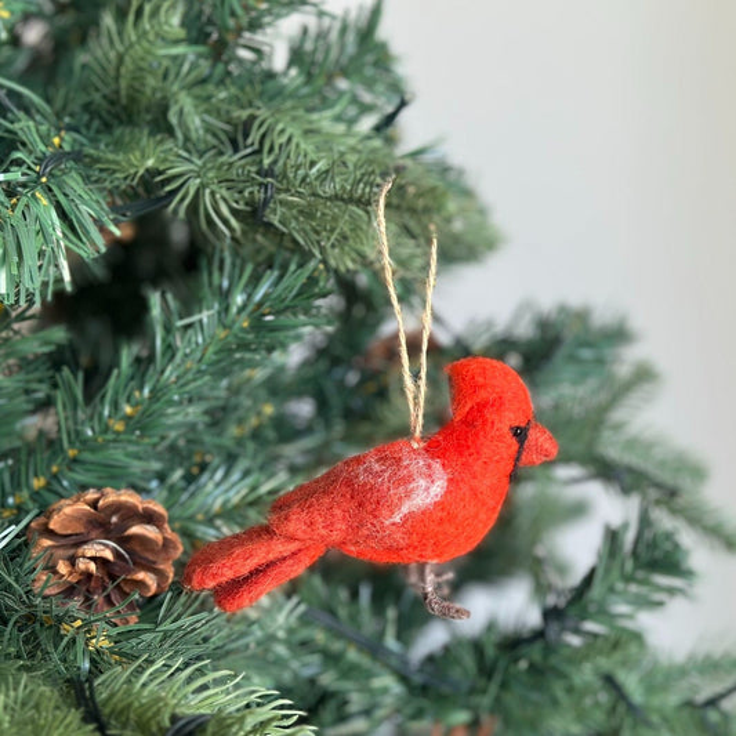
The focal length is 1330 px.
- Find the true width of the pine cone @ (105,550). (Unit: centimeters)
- 4.5 cm
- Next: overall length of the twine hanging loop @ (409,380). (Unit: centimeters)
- 8.1 cm
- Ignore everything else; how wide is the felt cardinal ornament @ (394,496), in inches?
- 2.1 in
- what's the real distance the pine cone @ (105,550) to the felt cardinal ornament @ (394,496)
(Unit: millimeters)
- 91 mm
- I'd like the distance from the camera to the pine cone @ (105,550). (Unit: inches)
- 15.9 in
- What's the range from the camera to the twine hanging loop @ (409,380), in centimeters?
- 40.2 cm
